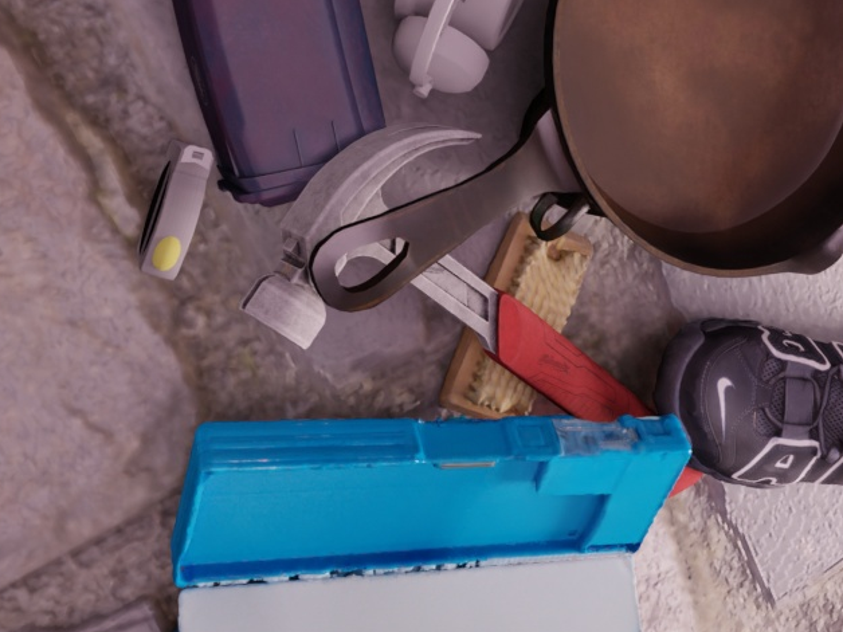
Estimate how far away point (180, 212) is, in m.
0.584
